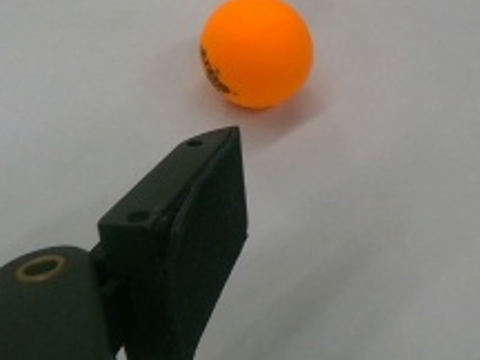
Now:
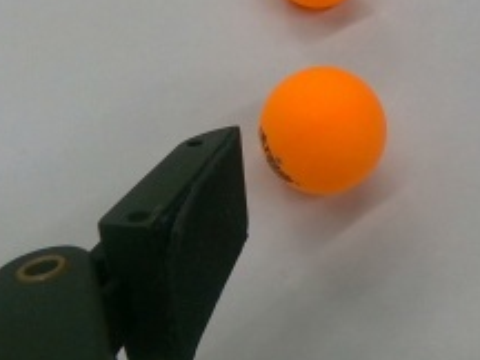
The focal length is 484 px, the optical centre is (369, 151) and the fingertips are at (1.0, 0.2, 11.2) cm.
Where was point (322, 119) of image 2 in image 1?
[255, 35]
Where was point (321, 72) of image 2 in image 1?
out of view
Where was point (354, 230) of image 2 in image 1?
[288, 142]
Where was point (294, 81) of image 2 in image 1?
[231, 4]
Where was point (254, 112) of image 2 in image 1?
[196, 34]
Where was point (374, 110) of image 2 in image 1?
[302, 31]
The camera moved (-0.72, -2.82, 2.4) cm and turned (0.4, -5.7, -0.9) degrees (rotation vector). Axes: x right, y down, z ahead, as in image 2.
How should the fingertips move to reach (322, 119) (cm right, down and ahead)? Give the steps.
Same point in image 1: (255, 35)
Lens distortion: small
With the camera's turn undone = (255, 35) rotated by (-0.4, 5.7, 0.9) degrees = (307, 39)
Shift in y = 39 - 119 = -80 px
Pixels from centre = 39 - 151 = -112 px
Depth = (focal length * move down - pixels from centre * move ahead) / shift = (484 * (-2.82) - (-112) * 2.4) / (-80) = (-1364.88 - (-268.8)) / (-80) = -1096.08 / (-80) = 13.7 cm
Right of the camera = (x - centre x) * depth / focal length = (322 - 369) * 13.7 / 484 = -1.3 cm
Down from the camera = (y - centre y) * depth / focal length = (119 - 151) * 13.7 / 484 = -0.9 cm
From the fingertips = (right, down, depth) - fingertips = (-1.3, -0.9, 13.7) - (1.0, 0.2, 11.2) = (-2.3, -1.1, 2.5) cm
Between the fingers? no
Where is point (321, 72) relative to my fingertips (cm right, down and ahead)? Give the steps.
Same point in image 1: out of view, so can't triangulate
Estimated depth ≈ 14.9 cm
Right of the camera = (x - centre x) * depth / focal length = (321 - 369) * 14.9 / 484 = -1.5 cm
Down from the camera = (y - centre y) * depth / focal length = (72 - 151) * 14.9 / 484 = -2.4 cm
From the fingertips = (right, down, depth) - fingertips = (-1.5, -2.4, 14.9) - (1.0, 0.2, 11.2) = (-2.5, -2.6, 3.7) cm
Between the fingers? no
